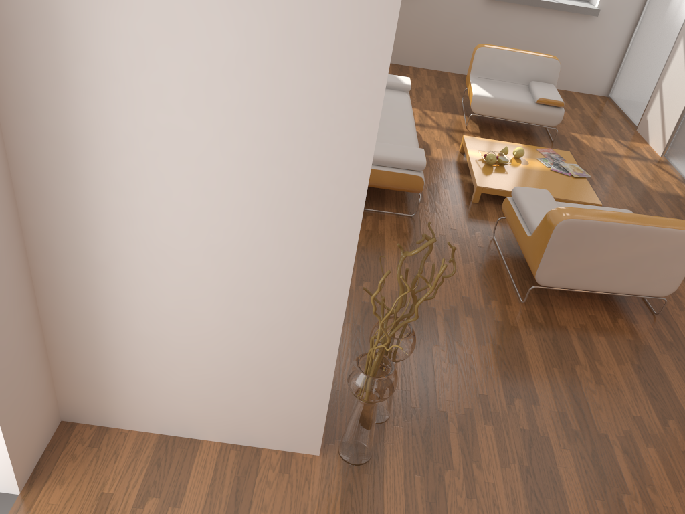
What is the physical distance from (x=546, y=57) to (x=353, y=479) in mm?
5169

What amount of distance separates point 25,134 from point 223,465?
149 centimetres

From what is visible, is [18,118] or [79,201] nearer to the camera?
[18,118]

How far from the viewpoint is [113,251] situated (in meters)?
2.02

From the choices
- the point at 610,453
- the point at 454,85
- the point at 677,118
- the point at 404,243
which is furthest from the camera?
the point at 454,85

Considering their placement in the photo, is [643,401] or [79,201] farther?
[643,401]

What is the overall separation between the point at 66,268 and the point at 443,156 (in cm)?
390

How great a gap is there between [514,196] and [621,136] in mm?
3152

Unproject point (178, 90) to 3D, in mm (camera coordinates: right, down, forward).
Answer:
(-467, -473, 1689)

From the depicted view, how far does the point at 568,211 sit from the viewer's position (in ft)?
11.0

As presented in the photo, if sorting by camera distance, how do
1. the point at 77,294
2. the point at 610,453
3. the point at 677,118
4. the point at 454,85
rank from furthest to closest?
the point at 454,85 → the point at 677,118 → the point at 610,453 → the point at 77,294

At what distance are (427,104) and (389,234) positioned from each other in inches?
110

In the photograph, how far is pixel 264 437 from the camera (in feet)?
8.31

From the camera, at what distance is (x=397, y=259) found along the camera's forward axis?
12.8 feet

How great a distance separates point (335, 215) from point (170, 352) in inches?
35.3

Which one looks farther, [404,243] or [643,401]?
[404,243]

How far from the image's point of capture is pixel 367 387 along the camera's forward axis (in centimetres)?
226

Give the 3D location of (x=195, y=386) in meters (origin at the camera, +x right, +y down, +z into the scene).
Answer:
(-0.59, 0.52, 2.38)

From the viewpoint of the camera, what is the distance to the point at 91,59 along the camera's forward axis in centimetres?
165

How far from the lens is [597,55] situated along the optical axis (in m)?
7.29

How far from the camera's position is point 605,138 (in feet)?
20.7

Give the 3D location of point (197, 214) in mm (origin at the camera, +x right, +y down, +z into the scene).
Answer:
(-471, -137, 1919)

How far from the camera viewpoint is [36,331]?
220 centimetres
